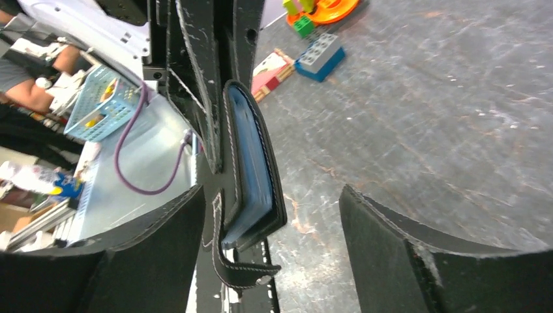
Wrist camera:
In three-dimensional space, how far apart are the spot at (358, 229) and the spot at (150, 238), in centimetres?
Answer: 7.3
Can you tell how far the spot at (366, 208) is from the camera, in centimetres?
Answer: 10.5
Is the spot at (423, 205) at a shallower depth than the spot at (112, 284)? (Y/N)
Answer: N.
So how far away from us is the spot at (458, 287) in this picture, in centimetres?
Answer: 5.3
